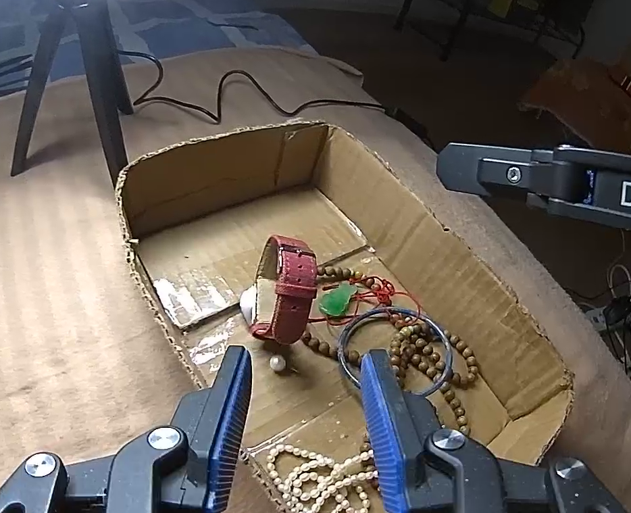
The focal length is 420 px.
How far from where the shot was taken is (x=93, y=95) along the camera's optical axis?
0.244 m

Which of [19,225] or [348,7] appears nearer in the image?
[19,225]

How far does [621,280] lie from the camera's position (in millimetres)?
960

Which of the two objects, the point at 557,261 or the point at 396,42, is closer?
the point at 557,261

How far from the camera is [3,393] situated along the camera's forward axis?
0.591ft

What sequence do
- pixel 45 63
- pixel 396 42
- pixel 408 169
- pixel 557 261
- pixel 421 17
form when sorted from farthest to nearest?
pixel 421 17 → pixel 396 42 → pixel 557 261 → pixel 408 169 → pixel 45 63

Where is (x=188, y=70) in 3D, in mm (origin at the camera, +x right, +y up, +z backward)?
(-146, 215, -432)

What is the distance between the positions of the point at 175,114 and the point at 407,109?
41.50 inches

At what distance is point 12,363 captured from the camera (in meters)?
0.193

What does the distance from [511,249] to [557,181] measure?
0.295 meters

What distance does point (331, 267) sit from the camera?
0.289 m

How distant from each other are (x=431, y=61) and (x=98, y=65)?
1.701m

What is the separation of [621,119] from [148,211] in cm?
165.2

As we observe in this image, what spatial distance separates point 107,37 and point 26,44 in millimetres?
391

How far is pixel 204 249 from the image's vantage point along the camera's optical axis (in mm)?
274

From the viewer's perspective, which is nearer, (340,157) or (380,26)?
(340,157)

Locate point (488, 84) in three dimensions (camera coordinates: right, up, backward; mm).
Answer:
(788, 775, -1654)

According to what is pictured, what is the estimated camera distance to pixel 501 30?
2.341 meters

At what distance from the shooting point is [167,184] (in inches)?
10.09

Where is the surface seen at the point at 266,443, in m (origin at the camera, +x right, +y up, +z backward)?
(-0.025, -0.099, -0.205)

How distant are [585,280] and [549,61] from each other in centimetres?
232.2

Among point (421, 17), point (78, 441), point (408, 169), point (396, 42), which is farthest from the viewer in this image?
point (421, 17)

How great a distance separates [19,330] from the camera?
20.7 cm
